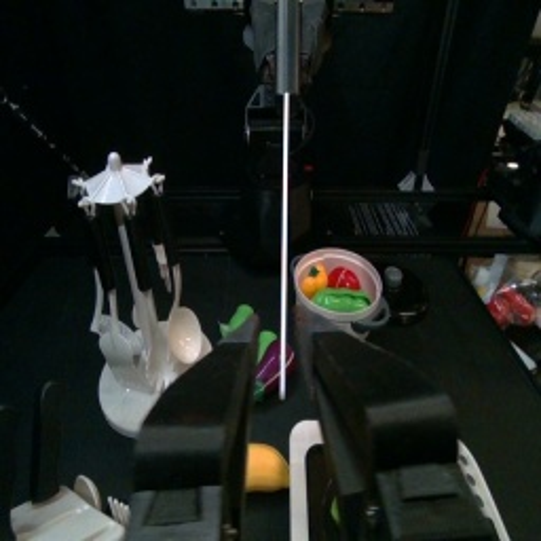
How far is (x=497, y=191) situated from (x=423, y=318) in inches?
11.76

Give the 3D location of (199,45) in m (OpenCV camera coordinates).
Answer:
(-0.131, -0.310, 0.598)

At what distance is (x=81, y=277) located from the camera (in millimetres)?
518

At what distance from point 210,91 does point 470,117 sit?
1.651ft

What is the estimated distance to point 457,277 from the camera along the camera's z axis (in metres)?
0.531

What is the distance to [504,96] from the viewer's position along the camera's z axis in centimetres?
61.3

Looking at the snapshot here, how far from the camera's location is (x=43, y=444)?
0.635 feet

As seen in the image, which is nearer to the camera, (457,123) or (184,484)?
(184,484)

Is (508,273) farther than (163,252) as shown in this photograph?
Yes

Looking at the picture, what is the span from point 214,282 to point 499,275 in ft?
1.838

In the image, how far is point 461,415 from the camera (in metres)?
0.365

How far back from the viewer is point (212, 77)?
62.0 centimetres

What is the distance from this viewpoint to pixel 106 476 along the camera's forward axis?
0.313 meters

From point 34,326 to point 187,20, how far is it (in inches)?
17.69

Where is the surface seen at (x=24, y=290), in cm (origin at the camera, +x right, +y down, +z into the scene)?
(-37.4, 2.0, 49.7)

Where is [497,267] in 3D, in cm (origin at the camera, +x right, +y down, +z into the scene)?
(44.9, -0.8, 65.2)

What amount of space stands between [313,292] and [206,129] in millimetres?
376

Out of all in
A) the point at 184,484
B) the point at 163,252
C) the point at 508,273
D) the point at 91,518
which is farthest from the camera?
the point at 508,273

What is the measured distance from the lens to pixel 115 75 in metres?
0.622

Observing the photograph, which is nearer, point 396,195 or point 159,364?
point 159,364

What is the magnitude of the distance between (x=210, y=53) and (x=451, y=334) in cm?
53.3

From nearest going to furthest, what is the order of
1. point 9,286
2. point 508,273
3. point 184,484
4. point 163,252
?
point 184,484 → point 163,252 → point 9,286 → point 508,273

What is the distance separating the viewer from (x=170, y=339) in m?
0.351
